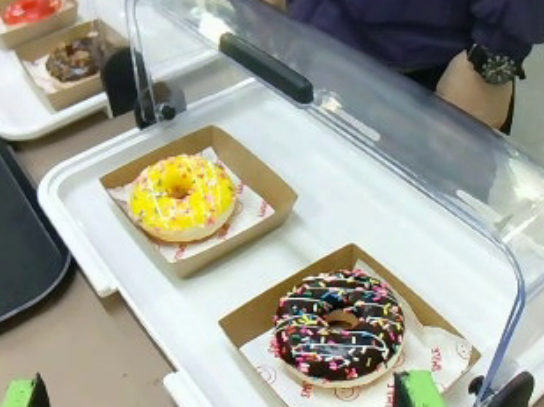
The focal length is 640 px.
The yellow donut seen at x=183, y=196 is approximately 9.2 centimeters in width.
